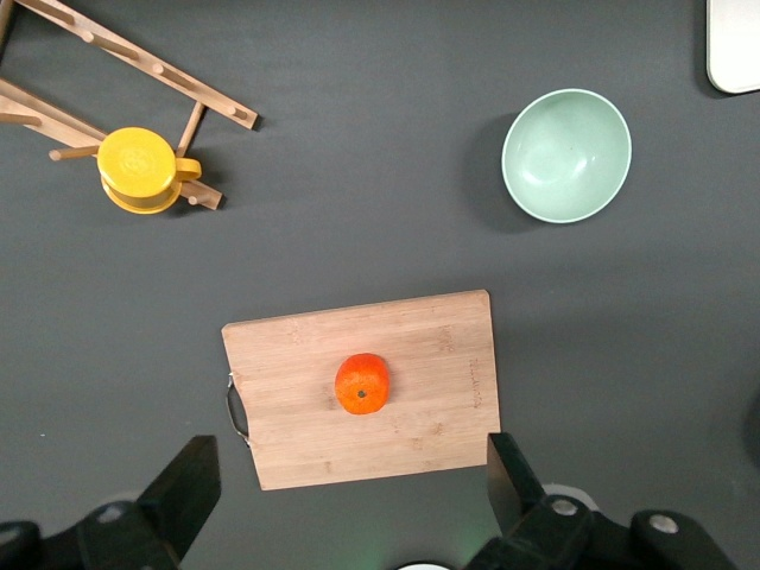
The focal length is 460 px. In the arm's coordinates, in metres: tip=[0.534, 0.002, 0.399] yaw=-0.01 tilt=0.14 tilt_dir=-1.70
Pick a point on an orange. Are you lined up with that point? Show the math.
Orange: at (362, 379)
Where the gripper would land: (380, 266)
Error right in the picture ≈ -0.022 m
Error up in the picture ≈ -0.119 m
Picture right, in the arm's axes = (cos(yaw), sin(yaw)) = (cos(-0.01), sin(-0.01)) = (1.000, -0.010)
Picture up, in the arm's axes = (-sin(yaw), cos(yaw)) = (0.010, 1.000)
Move = error right × picture right + error up × picture up = -0.022 × (1.000, -0.010) + (-0.119) × (0.010, 1.000) = (-0.023, -0.119) m
Goal = tip + move = (0.534, 0.002) + (-0.023, -0.119) = (0.511, -0.117) m
Length of the move = √((-0.023)² + (-0.119)²) = 0.121 m
Lined up (within 0.02 m)? 0.121 ≥ 0.02, so no
